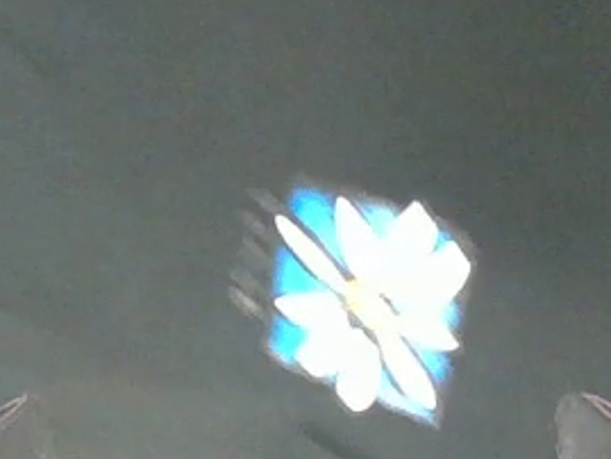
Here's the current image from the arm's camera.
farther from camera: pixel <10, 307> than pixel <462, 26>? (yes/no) yes
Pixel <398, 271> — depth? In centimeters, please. 31.9 cm
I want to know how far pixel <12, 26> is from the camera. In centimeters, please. 35.8 cm
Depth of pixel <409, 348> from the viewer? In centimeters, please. 32.4 cm
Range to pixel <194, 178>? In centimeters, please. 34.3 cm
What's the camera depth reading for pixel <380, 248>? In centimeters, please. 32.0 cm
